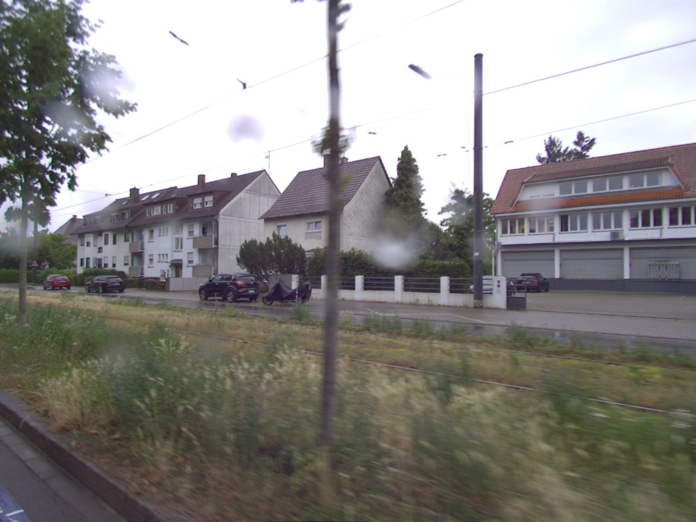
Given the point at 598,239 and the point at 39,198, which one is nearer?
the point at 39,198

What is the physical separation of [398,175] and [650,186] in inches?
849

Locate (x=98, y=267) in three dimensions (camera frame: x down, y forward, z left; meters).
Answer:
(0.86, 54.68, 32.46)

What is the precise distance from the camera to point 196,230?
1660 inches

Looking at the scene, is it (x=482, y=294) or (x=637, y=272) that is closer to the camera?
(x=482, y=294)

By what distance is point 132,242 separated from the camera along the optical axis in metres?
49.5

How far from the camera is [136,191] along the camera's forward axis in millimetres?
55841

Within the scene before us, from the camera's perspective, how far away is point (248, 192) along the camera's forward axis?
42.8 meters

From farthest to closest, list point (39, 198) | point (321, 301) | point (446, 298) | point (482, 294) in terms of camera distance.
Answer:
point (321, 301) → point (446, 298) → point (482, 294) → point (39, 198)

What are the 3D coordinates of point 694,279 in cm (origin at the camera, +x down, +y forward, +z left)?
(144, 3565, -2705)

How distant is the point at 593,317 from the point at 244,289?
54.7ft

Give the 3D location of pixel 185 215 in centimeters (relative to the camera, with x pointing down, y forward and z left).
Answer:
(-455, 4376, 1682)

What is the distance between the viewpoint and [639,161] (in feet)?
134

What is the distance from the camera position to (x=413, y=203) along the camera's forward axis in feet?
110

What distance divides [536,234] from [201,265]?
32701 mm

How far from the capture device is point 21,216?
722cm

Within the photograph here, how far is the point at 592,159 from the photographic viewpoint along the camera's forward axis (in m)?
43.8

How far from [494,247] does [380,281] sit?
673 centimetres

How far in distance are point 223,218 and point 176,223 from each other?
726 cm

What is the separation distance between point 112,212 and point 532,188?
51154mm

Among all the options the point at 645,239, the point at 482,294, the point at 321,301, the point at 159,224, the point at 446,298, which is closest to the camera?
the point at 482,294

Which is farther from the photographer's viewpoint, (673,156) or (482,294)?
(673,156)

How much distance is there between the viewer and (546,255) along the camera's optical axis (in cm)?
4258
